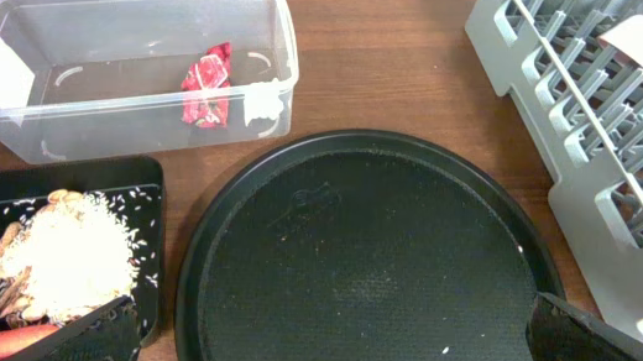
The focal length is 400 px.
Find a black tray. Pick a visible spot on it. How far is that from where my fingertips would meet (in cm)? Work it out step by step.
Where the fingertips would meet: pixel (333, 317), depth ≈ 9.5 cm
Black tray: pixel (367, 266), depth ≈ 39.9 cm
Forward = object depth - fingertip depth = 39.9 - 9.5 = 30.4 cm
Right of the fingertips ≈ 3.1 cm
Down from the fingertips ≈ 5.7 cm
Straight-line distance = √(forward² + right² + down²) = √(30.4² + 3.1² + 5.7²) = 31.1 cm
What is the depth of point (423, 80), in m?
0.550
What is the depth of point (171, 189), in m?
0.431
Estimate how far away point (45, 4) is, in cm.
45.8
